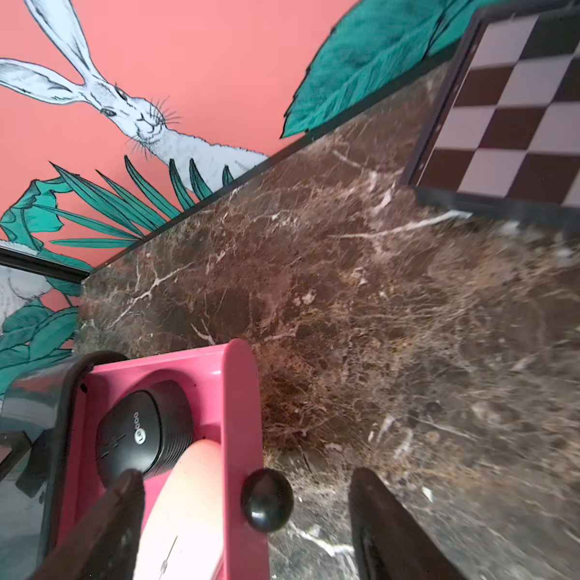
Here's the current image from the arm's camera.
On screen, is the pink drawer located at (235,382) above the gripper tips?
yes
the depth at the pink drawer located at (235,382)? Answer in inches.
8.0
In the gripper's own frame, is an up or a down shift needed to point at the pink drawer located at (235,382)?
down
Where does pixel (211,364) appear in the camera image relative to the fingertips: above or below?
above
